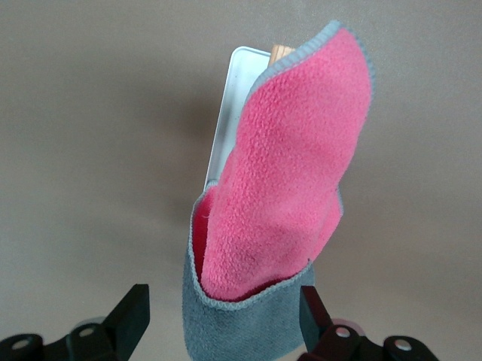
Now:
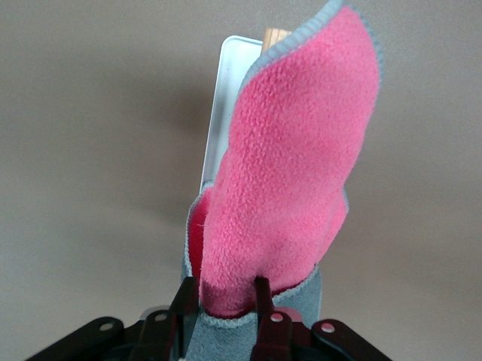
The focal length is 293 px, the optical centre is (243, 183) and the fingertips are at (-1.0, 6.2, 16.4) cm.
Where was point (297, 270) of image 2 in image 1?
[292, 262]
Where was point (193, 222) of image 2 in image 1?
[197, 217]
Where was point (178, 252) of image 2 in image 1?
[178, 247]
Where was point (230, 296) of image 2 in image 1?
[231, 281]
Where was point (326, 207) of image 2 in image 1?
[320, 205]
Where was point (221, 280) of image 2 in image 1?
[224, 265]
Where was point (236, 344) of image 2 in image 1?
[233, 327]
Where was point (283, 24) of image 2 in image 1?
[289, 38]
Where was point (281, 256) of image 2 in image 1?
[279, 247]
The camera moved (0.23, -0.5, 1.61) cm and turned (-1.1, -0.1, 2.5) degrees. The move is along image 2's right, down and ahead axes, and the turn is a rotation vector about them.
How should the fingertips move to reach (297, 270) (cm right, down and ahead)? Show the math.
Same point in image 1: (292, 262)
Lens distortion: small
Corrected for the turn = (292, 262) rotated by (1.1, 0.1, -2.5) degrees = (296, 254)
Parallax in y = 254 - 270 = -16 px
Pixels from centre = 254 - 183 = 71 px
Depth = (focal length * move down - pixels from centre * move ahead) / parallax = (293 * (-0.5) - 71 * 1.61) / (-16) = (-146.5 - 114.31) / (-16) = -260.81 / (-16) = 16.3 cm
Right of the camera = (x - centre x) * depth / focal length = (297 - 243) * 16.3 / 293 = 3.0 cm
Down from the camera = (y - centre y) * depth / focal length = (270 - 183) * 16.3 / 293 = 4.8 cm
Offset = (right, down, depth) - fingertips = (3.0, 4.8, 16.3) - (-1.0, 6.2, 16.4) = (4.0, -1.4, -0.1) cm
Would the fingertips close on that exact spot? maybe
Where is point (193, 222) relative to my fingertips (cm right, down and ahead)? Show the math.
Same point in image 1: (197, 217)
Lens distortion: small
Corrected for the turn = (197, 217) rotated by (1.1, 0.1, -2.5) degrees = (199, 213)
Parallax in y = 213 - 222 = -9 px, too small to triangulate
Depth ≈ 17.6 cm
Right of the camera = (x - centre x) * depth / focal length = (193 - 243) * 17.6 / 293 = -3.0 cm
Down from the camera = (y - centre y) * depth / focal length = (222 - 183) * 17.6 / 293 = 2.3 cm
Offset = (right, down, depth) - fingertips = (-3.0, 2.3, 17.6) - (-1.0, 6.2, 16.4) = (-2.0, -3.9, 1.2) cm
Would the fingertips close on that exact spot? no
